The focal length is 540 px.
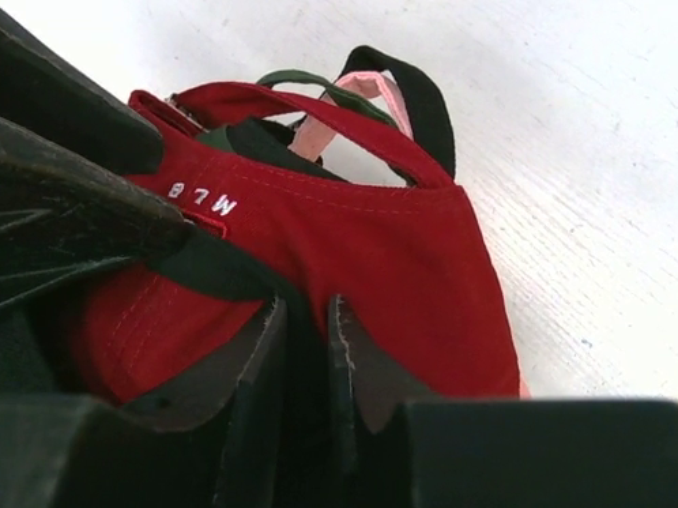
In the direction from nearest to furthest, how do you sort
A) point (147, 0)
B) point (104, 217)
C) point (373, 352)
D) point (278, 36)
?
point (373, 352)
point (104, 217)
point (278, 36)
point (147, 0)

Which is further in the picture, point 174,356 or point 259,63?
point 259,63

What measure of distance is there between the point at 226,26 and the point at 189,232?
0.342 meters

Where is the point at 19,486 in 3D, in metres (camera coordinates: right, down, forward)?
(-0.018, 0.013, 0.030)

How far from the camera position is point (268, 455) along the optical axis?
0.340 ft

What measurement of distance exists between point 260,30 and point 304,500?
0.385m

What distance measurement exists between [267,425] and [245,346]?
0.015 meters

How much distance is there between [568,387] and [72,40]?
0.502m

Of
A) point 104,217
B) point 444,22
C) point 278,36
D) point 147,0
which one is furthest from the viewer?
point 147,0

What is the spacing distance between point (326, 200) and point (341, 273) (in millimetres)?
21

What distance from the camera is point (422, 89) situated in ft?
0.633

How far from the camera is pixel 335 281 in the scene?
14.9 cm

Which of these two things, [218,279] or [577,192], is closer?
[218,279]

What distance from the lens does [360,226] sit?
0.496 feet

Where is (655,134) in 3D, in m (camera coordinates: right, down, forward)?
(0.197, -0.075, 0.331)

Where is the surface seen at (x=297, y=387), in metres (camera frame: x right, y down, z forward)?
(-0.010, 0.034, 0.135)

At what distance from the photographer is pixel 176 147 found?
0.163 meters

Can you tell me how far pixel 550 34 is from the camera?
0.354m

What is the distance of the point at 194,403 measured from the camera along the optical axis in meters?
0.074

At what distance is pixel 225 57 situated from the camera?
16.92 inches

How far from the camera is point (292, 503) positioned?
0.391 ft
